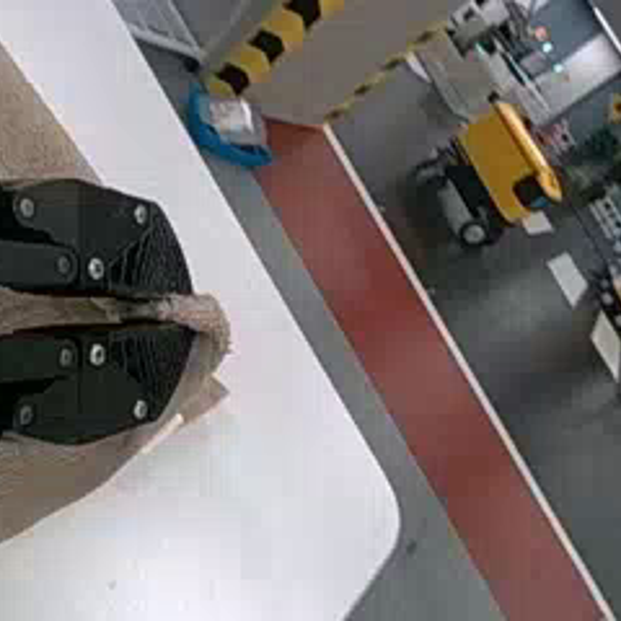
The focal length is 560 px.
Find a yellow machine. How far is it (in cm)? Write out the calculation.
Location: (490, 174)
Edge pixels: (460, 134), (519, 219)
Apparent size = sqrt((519 - 460)^2 + (219 - 134)^2) = 103 px
Actual size: about 71.7 cm
Depth = focal length * actual size / apparent size = 560 * 71.7 / 103 = 389.8 cm
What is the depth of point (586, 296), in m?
7.468
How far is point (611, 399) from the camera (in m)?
5.502
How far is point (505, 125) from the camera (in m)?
3.709
